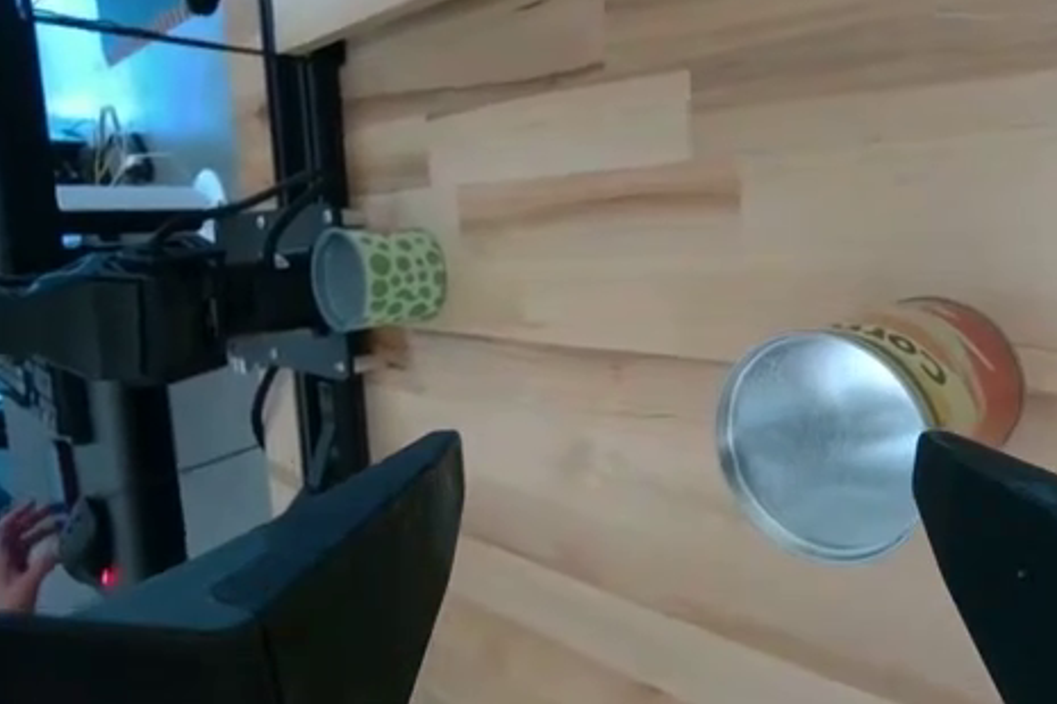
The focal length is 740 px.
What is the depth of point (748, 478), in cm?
22.8
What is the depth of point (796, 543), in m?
0.219
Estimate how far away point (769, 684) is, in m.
0.349
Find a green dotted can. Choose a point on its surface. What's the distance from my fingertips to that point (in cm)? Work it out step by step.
Where the fingertips would meet: pixel (699, 457), depth ≈ 10.9 cm
Green dotted can: pixel (380, 273), depth ≈ 44.0 cm
Forward = object depth − fingertip depth = 44.0 − 10.9 = 33.1 cm
Right of the fingertips ≈ -15.8 cm
Down from the fingertips ≈ -5.3 cm
Straight-line distance = √(forward² + right² + down²) = √(33.1² + (-15.8)² + (-5.3)²) = 37.1 cm
